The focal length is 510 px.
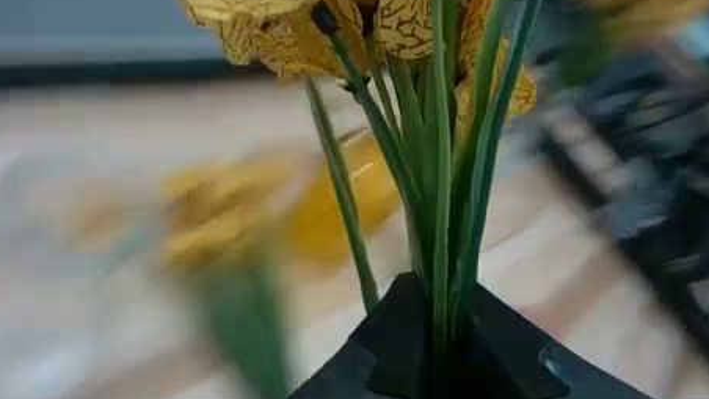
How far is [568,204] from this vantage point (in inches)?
25.77

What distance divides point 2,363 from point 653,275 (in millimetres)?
672

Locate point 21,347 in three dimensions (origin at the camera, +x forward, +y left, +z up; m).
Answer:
(0.270, 0.171, -0.077)

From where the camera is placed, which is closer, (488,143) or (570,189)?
(488,143)

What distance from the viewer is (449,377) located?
9.0cm

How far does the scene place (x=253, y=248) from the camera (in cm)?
34.1

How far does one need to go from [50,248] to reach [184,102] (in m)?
0.170

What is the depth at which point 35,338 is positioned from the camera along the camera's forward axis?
10.87 inches

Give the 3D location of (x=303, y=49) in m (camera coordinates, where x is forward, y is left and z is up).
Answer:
(0.102, 0.010, 0.029)

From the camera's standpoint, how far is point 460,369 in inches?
3.35

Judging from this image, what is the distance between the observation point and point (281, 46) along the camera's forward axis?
10.1 cm

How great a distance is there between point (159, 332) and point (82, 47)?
0.227 meters

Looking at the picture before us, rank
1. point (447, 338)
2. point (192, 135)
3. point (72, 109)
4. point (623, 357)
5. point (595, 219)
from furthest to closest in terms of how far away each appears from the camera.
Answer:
1. point (595, 219)
2. point (623, 357)
3. point (192, 135)
4. point (72, 109)
5. point (447, 338)

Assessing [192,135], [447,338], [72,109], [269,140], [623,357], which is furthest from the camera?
[623,357]

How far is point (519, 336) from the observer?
74 millimetres

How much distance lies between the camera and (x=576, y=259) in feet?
1.916

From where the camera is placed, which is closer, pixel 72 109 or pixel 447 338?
pixel 447 338

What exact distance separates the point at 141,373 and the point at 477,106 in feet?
0.879

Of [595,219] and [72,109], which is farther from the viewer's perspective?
[595,219]

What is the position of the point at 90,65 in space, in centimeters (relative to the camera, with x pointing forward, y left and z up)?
(38.6, 19.2, 9.8)

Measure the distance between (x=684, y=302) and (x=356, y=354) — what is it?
27.64 inches

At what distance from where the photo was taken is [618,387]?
0.193 ft

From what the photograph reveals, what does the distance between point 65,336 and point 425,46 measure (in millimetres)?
275
